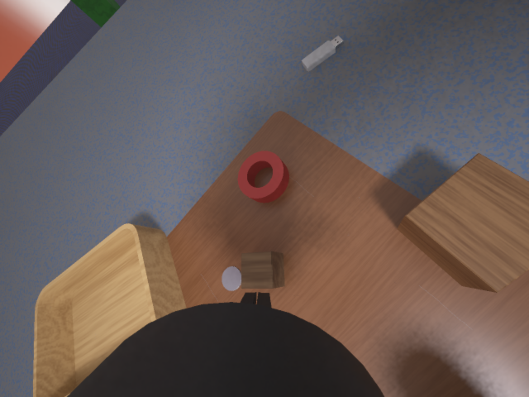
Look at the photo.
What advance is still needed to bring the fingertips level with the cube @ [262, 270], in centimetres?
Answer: 5.5cm
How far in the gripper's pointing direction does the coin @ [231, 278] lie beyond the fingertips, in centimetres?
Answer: 9.7cm
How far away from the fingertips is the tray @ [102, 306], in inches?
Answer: 11.6in
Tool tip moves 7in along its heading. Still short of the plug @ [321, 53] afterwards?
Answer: No
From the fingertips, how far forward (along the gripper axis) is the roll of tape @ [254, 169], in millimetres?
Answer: 117mm
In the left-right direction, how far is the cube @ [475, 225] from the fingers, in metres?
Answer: Right 0.129m
